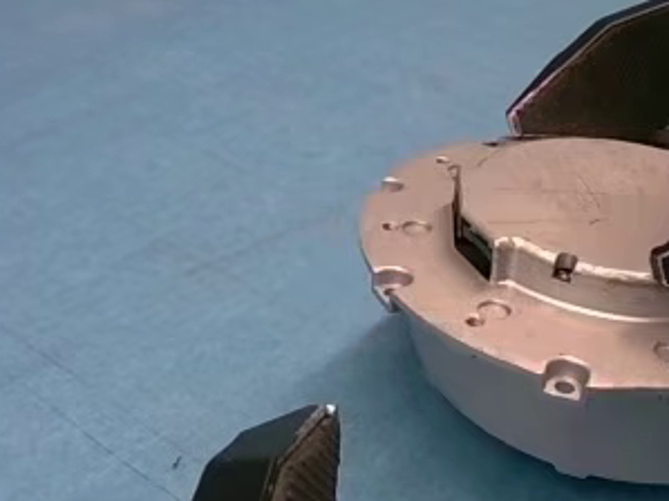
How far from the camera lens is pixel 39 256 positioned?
0.765 ft

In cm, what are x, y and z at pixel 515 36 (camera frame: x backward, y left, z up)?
(-34.2, -7.0, 8.2)

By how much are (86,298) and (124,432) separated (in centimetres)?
4.7

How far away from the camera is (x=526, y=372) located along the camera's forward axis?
0.445 ft

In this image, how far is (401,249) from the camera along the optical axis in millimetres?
165

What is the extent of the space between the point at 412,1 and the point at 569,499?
0.857ft

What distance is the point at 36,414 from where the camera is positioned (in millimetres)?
187

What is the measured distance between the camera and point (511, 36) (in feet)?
1.122

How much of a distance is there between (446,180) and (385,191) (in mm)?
13

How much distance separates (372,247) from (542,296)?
3.4 cm

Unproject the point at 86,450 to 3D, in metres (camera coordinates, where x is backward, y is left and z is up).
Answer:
(-0.178, 0.049, -0.040)

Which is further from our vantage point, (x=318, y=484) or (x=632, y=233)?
(x=632, y=233)

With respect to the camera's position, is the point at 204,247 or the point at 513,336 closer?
the point at 513,336

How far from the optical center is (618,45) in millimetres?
184

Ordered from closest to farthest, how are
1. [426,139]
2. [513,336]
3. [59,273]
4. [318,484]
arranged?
[318,484] < [513,336] < [59,273] < [426,139]

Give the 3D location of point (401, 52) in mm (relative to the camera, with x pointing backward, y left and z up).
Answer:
(-332, -25, 72)

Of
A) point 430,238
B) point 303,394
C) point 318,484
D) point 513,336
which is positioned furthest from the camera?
point 303,394

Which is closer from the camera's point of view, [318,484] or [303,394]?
[318,484]

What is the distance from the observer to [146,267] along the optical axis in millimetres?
227

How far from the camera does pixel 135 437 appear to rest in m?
0.180

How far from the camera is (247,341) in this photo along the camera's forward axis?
20.3cm

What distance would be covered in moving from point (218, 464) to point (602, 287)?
8.0 cm

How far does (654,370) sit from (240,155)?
0.547ft
